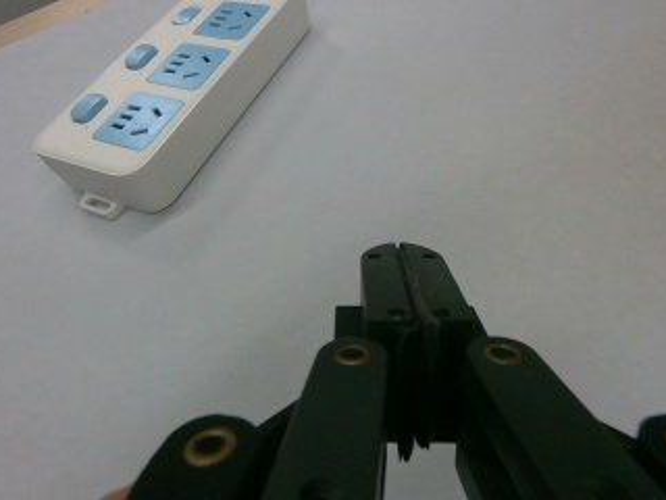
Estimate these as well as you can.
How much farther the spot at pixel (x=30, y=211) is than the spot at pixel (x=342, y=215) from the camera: 1.5 inches.
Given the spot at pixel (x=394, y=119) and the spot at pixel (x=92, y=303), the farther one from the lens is the spot at pixel (x=394, y=119).
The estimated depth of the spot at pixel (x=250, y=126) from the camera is 9.9 inches.
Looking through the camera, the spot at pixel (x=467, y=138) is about 8.6 inches away.
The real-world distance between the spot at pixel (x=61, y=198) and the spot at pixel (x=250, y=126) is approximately 4.1 inches.
